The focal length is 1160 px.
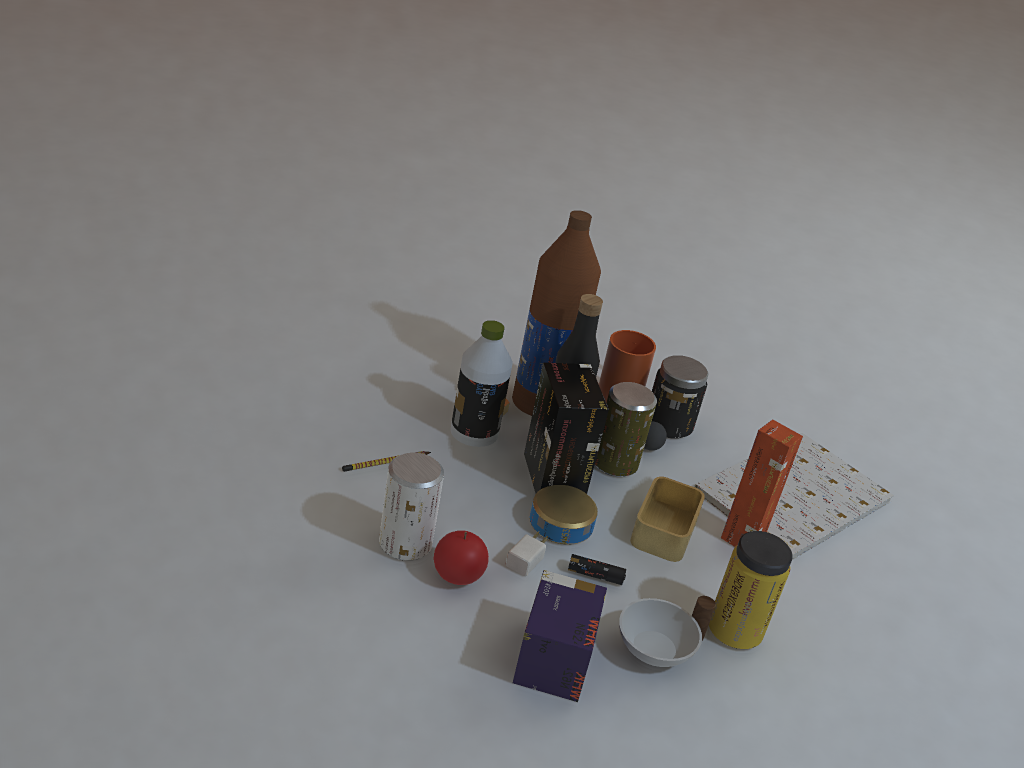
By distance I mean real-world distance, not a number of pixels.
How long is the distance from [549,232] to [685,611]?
1.027m

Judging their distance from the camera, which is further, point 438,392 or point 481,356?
point 438,392

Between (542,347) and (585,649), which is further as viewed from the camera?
(542,347)

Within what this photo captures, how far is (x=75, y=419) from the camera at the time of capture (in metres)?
1.533

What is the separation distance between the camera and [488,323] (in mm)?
1559

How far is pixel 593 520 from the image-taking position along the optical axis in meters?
1.484

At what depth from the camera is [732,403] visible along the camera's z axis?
1826 millimetres

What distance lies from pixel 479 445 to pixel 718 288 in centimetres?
72.0

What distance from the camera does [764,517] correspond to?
1.493 meters

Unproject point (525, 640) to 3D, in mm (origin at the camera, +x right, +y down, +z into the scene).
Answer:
(14, 274, 1241)

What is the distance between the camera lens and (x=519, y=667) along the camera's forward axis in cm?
126.5

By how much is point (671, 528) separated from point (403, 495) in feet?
1.287

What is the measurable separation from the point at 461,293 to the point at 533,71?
1.198m

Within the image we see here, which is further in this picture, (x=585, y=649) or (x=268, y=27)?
(x=268, y=27)

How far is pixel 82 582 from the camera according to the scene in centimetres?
130.0

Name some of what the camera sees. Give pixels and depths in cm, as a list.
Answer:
- pencil [373,463]: 154.8 cm
- mug [627,360]: 168.7 cm

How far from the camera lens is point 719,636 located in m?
1.378

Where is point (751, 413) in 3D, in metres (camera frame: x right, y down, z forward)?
(0.374, 0.046, 1.811)
